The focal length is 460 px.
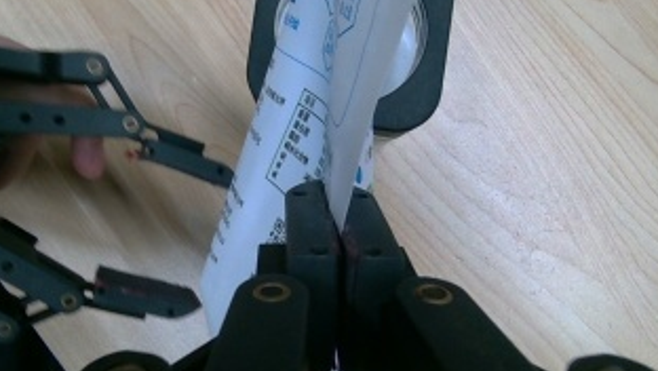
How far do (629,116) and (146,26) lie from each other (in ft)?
0.890

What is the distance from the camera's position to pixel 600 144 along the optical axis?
26.6cm

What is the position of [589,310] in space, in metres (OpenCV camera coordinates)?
(0.142, 0.069, 0.262)

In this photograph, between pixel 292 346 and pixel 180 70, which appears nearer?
pixel 292 346

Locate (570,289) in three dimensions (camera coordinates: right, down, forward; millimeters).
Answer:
(132, 58, 261)

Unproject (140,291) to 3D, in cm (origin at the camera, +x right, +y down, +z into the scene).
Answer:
(-7.0, 3.9, 16.2)

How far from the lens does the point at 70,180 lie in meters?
0.242

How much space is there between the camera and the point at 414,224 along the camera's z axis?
0.839 ft

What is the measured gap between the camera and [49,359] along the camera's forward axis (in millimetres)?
264

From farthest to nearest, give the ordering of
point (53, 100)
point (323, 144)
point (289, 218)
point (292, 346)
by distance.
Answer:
1. point (53, 100)
2. point (323, 144)
3. point (289, 218)
4. point (292, 346)

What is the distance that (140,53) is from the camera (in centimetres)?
24.8

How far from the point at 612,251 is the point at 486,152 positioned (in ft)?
0.291

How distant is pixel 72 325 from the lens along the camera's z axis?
23.9 cm

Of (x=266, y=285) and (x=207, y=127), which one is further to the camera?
(x=207, y=127)

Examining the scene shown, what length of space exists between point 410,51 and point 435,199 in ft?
0.329

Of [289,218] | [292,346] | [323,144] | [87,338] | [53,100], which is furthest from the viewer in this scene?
[87,338]

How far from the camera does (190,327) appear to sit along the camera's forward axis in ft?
0.797

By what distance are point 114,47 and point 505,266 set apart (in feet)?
0.810

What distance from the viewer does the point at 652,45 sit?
10.67 inches

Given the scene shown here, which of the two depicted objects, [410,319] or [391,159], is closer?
[410,319]

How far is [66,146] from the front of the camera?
0.243m

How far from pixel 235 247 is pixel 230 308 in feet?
0.250

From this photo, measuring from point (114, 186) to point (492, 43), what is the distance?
223mm
